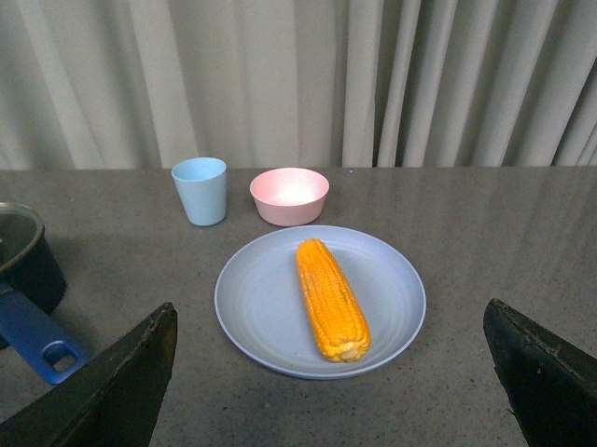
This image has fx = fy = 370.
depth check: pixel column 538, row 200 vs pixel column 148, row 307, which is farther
pixel column 538, row 200
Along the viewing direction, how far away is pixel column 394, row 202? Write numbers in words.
sixty centimetres
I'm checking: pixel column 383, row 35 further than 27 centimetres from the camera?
yes
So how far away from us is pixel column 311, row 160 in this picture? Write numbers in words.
seventy-two centimetres
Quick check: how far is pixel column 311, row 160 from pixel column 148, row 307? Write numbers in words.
forty-two centimetres
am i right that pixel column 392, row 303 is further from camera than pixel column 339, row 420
yes
